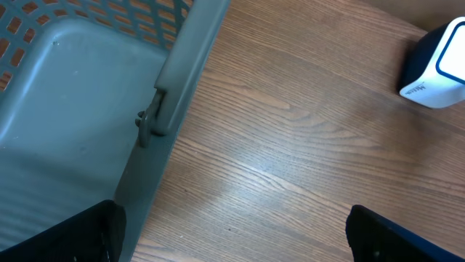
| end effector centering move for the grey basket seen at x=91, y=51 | Left 0.230 m, up 0.023 m |
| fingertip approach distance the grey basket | 0.325 m |
